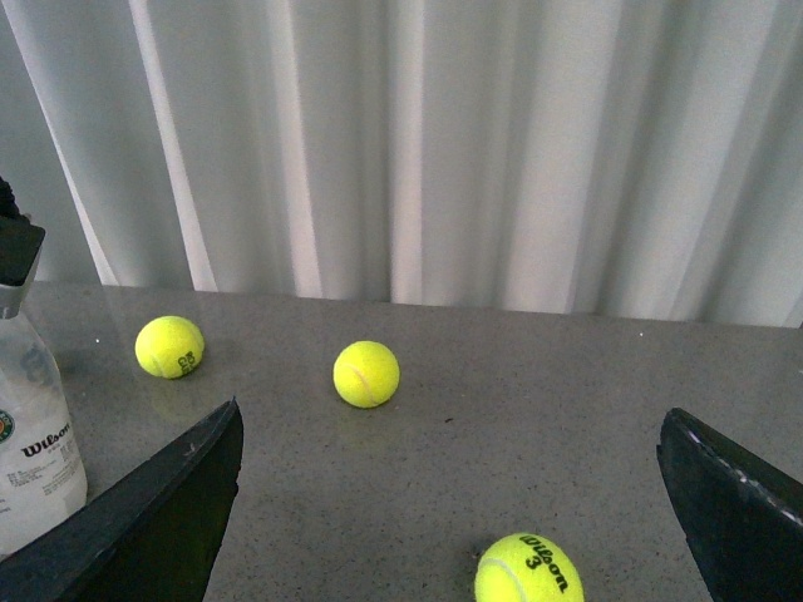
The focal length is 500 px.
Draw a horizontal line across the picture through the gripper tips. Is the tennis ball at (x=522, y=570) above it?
No
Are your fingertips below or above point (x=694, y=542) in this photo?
Above
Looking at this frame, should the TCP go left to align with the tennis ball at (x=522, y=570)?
No
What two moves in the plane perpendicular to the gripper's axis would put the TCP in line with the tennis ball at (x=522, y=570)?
Right 65 millimetres, down 220 millimetres
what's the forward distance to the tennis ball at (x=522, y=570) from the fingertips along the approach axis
Roughly 105 millimetres
